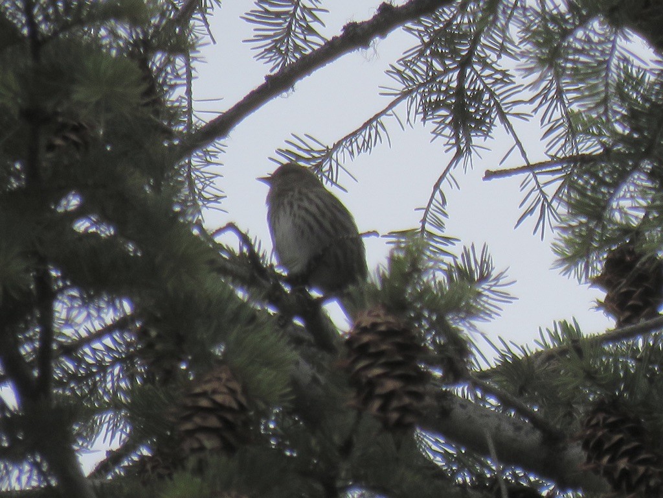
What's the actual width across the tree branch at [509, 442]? 36 millimetres
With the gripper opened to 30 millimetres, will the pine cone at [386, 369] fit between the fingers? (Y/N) N
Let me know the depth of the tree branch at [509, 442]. 1000 millimetres
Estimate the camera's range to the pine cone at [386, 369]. 739 millimetres
